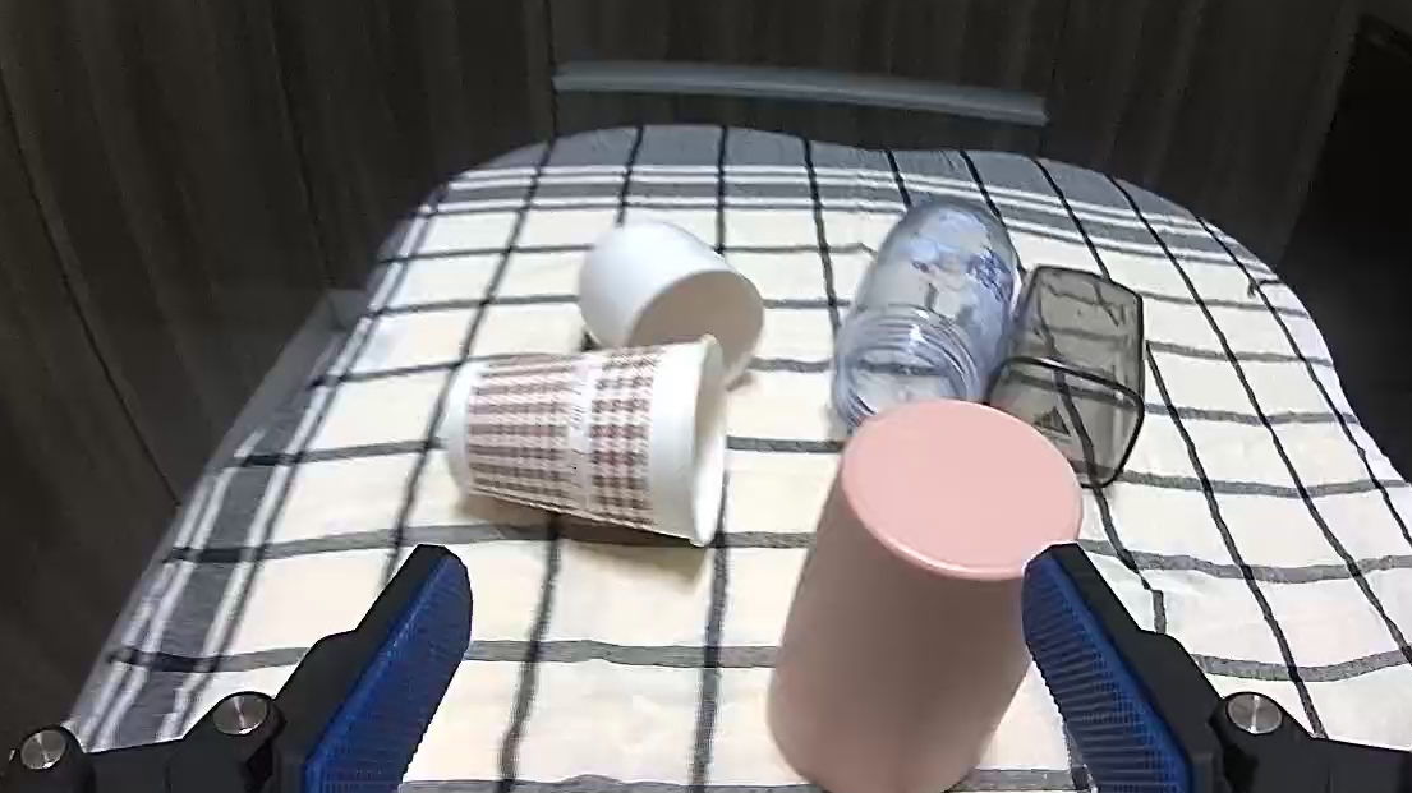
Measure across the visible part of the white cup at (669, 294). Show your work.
Real span ≈ 8.1 cm
Edges: (582, 269), (762, 321)
Apparent span = √((762 - 582)² + (321 - 269)²) = 187 px
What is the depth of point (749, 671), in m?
0.241
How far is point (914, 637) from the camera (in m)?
0.159
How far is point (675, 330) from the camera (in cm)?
31.8
